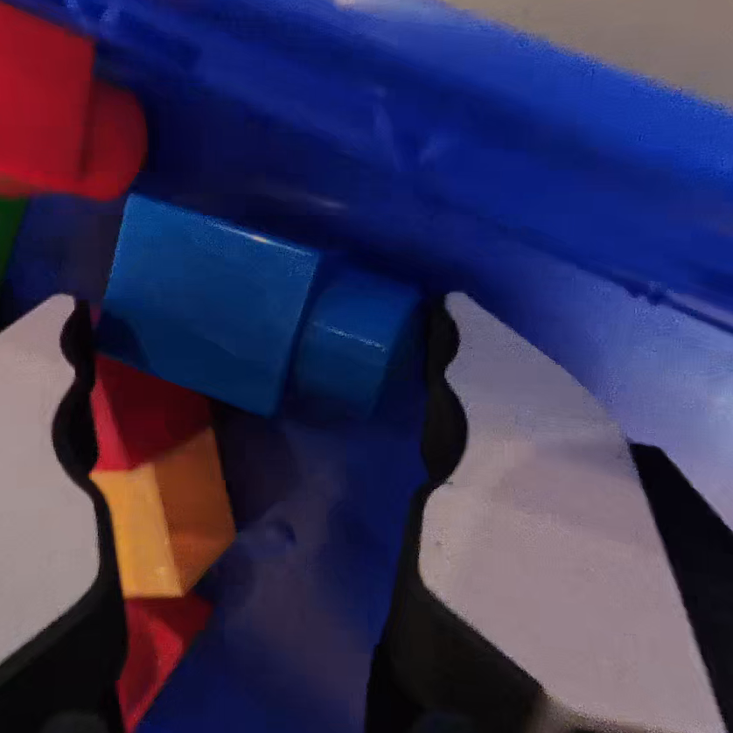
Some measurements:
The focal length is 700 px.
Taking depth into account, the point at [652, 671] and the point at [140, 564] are 116 mm apart.
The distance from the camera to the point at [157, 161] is 169 mm.
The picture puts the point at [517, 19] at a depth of 151 mm.
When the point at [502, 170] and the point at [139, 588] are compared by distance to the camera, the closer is the point at [502, 170].
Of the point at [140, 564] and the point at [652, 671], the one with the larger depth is the point at [140, 564].
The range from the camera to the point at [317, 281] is 122 mm.
